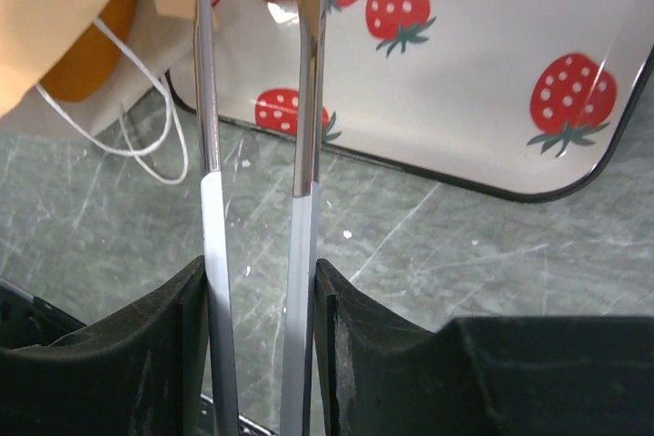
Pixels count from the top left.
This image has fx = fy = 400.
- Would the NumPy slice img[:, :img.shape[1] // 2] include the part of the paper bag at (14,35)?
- yes
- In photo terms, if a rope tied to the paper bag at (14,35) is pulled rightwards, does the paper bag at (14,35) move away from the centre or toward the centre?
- toward the centre
